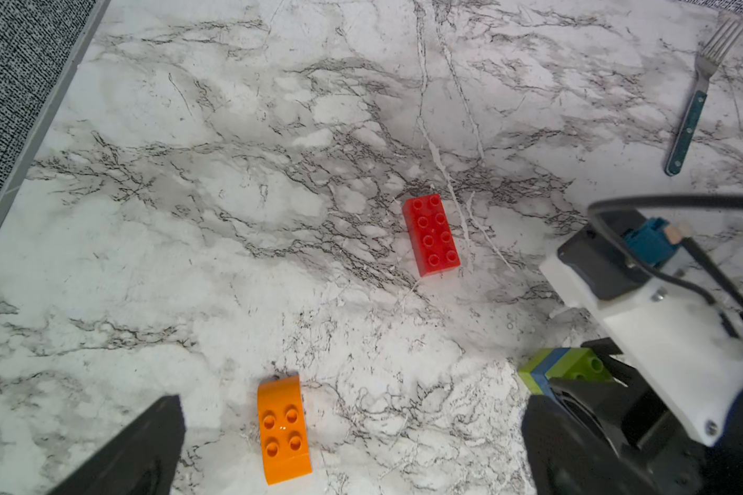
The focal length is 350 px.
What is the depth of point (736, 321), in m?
0.160
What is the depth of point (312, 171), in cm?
32.8
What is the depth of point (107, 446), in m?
0.073
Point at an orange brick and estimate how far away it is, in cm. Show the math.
Position in the image: (283, 431)
Opposite edges: (259, 433), (306, 427)
Apparent size = √((306 − 259)² + (433 − 427)²) = 47 px
Actual size ≈ 3.2 cm
Distance = focal length × actual size ÷ apparent size = 350 × 3.2 ÷ 47 = 23.8 cm
